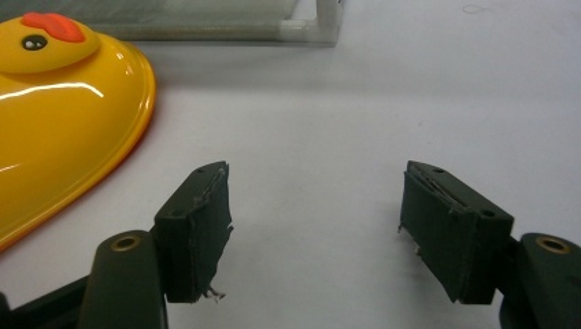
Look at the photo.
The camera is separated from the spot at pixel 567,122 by 13.1 centimeters.
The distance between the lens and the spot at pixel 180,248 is 6.6 centimeters.
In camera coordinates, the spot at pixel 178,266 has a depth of 6.7 centimeters.
